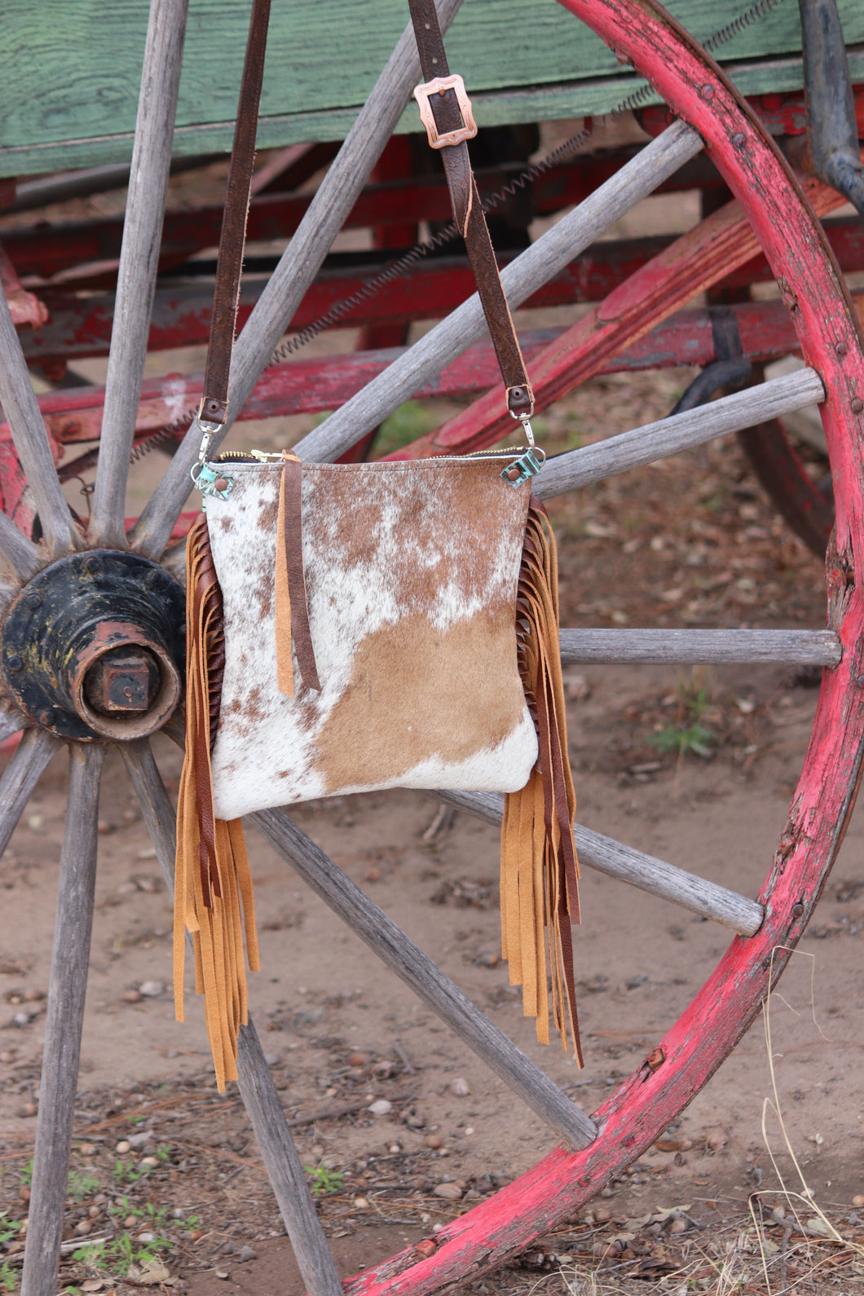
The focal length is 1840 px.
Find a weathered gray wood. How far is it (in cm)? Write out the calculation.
Pixel: (516, 293)
Opposite edges: (302, 456), (694, 134)
Apparent size = sqrt((694 - 302)^2 + (456 - 134)^2) = 507 px
Real size: about 41.0 cm
Depth = focal length * real size / apparent size = 1840 * 41.0 / 507 = 148.8 cm
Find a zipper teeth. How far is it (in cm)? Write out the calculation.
Pixel: (430, 459)
Opposite edges: (210, 461), (531, 448)
Apparent size = sqrt((531 - 210)^2 + (461 - 448)^2) = 321 px
Real size: about 23.6 cm
Depth = focal length * real size / apparent size = 1840 * 23.6 / 321 = 135.3 cm
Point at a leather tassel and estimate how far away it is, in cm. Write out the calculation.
Pixel: (209, 835)
Opposite edges: (197, 524), (220, 1087)
Apparent size = sqrt((220 - 197)^2 + (1087 - 524)^2) = 563 px
Real size: about 42.3 cm
Depth = focal length * real size / apparent size = 1840 * 42.3 / 563 = 138.2 cm
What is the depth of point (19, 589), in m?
1.464
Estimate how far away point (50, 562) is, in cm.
147.0
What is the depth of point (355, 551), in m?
1.357
